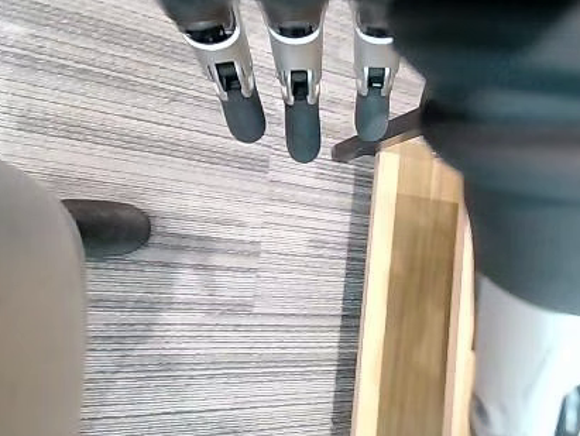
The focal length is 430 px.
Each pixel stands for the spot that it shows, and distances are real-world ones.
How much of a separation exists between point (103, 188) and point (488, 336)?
0.517m

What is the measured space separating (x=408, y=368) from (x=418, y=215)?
0.204 meters

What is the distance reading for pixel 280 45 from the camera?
0.130m

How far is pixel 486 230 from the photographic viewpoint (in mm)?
61

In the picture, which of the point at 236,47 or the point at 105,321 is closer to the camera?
the point at 236,47

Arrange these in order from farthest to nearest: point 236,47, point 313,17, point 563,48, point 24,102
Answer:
point 24,102
point 236,47
point 313,17
point 563,48

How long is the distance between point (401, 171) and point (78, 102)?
1.310 feet

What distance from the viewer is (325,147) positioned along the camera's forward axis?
0.629 meters

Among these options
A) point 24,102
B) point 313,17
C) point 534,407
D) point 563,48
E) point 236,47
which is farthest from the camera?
point 24,102

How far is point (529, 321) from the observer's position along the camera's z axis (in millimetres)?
62

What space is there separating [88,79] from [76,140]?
7.3cm

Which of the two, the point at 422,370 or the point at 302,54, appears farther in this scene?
the point at 422,370

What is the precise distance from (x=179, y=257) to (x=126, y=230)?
7.7cm

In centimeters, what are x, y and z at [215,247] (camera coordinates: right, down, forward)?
(-9.7, 3.8, 56.7)

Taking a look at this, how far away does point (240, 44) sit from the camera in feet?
0.414

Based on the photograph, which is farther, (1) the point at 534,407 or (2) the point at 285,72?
(2) the point at 285,72

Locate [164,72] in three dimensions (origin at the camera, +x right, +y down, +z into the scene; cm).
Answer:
(-15.6, -18.3, 54.6)

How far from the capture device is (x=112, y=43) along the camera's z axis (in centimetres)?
52.3

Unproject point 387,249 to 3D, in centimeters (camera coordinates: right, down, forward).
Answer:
(12.8, 4.0, 54.7)

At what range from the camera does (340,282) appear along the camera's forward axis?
63.8 centimetres

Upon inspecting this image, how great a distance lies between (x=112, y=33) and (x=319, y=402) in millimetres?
562

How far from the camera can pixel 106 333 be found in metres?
0.519

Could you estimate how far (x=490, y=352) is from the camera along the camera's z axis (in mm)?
70
